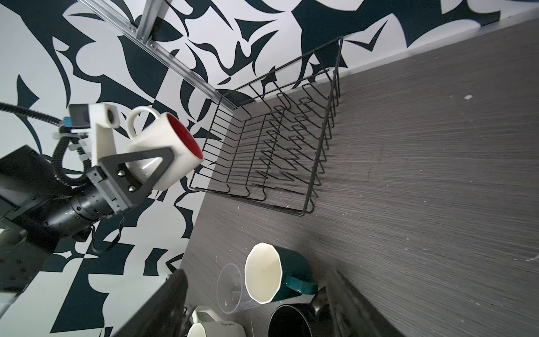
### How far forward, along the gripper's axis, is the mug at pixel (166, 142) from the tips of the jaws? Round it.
roughly 0.18 metres

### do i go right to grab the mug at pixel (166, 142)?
no

